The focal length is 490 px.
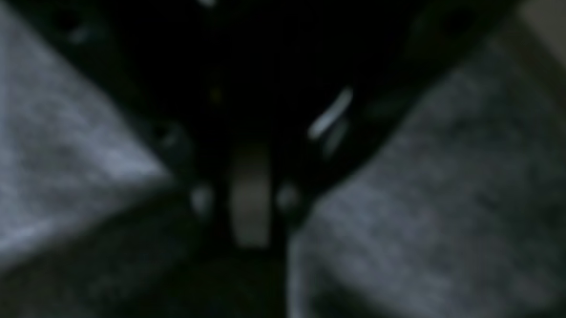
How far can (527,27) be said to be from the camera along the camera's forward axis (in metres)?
0.108

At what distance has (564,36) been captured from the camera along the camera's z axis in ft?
0.350

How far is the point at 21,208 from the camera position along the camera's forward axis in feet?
0.439

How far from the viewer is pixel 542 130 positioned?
0.110 m

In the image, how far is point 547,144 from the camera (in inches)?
4.34

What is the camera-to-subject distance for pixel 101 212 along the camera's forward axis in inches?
5.15

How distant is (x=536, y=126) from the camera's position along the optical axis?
0.110 meters
